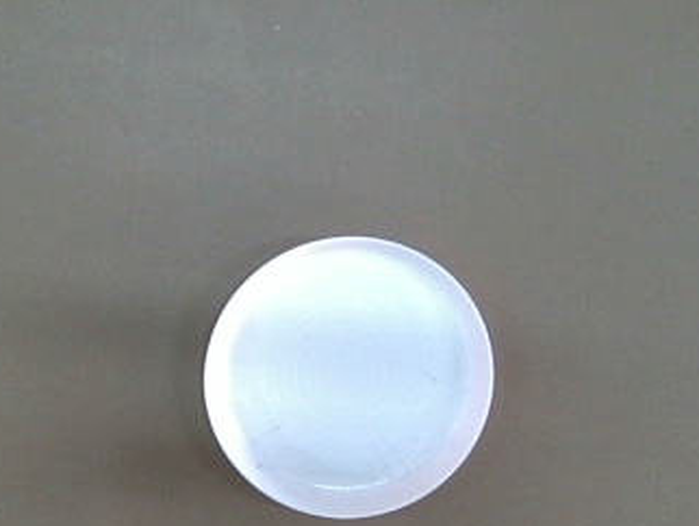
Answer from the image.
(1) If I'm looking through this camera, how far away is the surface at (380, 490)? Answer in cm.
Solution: 55.8 centimetres
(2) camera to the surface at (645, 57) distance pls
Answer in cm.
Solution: 56.0 centimetres
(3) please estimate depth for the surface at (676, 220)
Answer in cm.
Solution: 57.2 centimetres
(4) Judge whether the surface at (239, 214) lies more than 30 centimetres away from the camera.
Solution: yes
